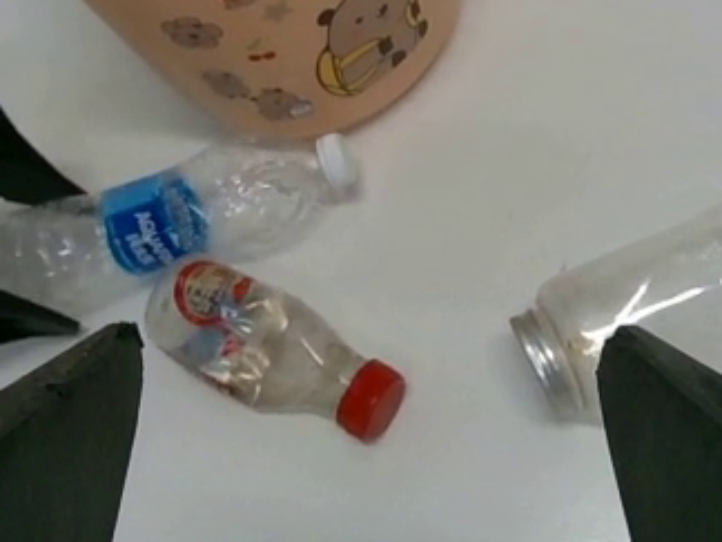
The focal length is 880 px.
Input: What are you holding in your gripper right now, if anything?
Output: I'm not holding anything; my gripper is open and empty.
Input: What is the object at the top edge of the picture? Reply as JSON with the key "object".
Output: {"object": "peach-coloured container with cartoon animals on it"}
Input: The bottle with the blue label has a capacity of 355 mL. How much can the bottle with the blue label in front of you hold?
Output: The bottle with the blue label can hold 355 mL.
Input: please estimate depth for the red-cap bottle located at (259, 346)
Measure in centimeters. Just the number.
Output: 48.2
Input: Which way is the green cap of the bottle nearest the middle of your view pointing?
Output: Its cap is red, not green; it points to the lower right.
